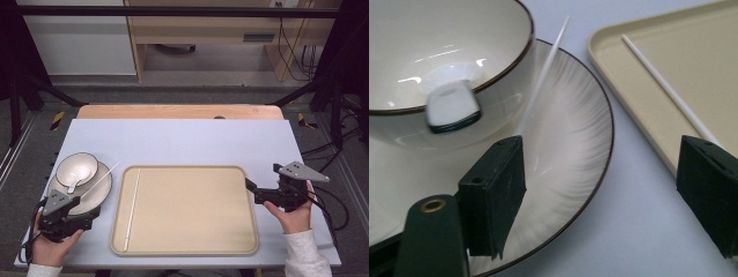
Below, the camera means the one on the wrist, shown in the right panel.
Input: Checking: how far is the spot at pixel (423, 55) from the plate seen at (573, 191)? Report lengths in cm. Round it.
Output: 14 cm
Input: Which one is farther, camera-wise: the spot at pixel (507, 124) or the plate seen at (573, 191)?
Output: the spot at pixel (507, 124)
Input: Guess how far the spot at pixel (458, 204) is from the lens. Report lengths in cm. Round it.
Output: 7 cm
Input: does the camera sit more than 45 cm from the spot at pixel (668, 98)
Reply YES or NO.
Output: NO
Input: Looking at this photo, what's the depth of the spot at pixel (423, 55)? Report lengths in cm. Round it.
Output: 18 cm
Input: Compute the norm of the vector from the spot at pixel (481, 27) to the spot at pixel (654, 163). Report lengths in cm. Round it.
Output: 15 cm
